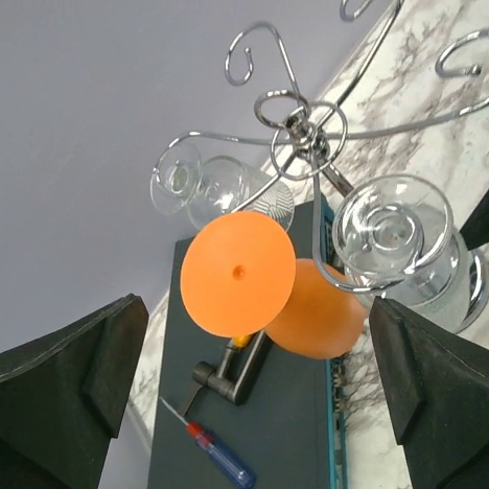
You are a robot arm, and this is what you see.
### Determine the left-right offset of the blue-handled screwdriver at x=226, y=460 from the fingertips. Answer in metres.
Left: 0.05 m.

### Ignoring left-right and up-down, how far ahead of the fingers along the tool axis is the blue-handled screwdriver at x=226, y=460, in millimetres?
About 50 mm.

